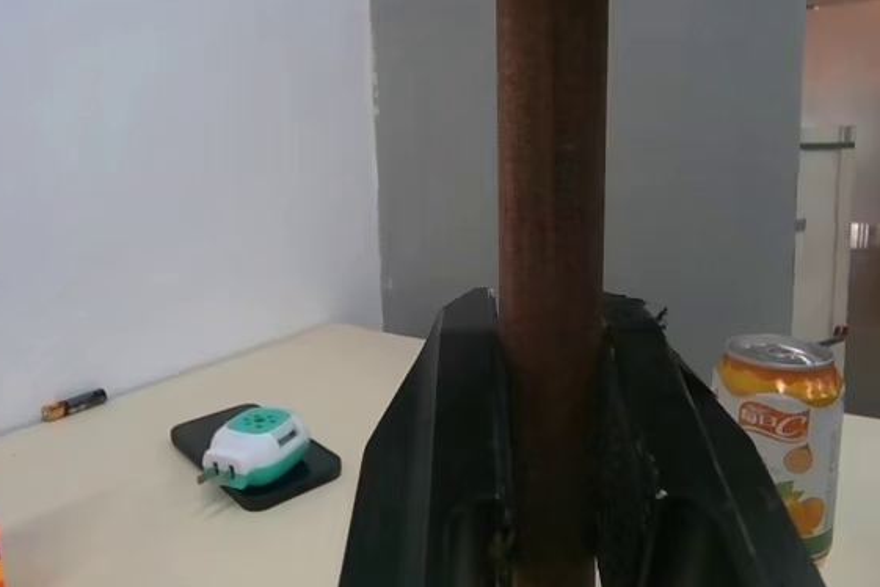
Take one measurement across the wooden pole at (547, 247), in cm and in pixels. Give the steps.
Physical span ≈ 1.2 cm
Edge pixels: (501, 247), (603, 247)
Span in pixels = 603 - 501 = 102 px
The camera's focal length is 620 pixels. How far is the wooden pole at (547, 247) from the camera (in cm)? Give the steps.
Distance = focal length · physical span / span in pixels = 620 · 1.2 / 102 = 7.3 cm
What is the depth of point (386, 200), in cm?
89.9
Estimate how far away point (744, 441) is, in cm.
6.4
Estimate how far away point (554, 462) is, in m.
0.074
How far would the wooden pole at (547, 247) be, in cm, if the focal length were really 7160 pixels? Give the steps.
Distance = focal length · physical span / span in pixels = 7160 · 1.2 / 102 = 84.2 cm
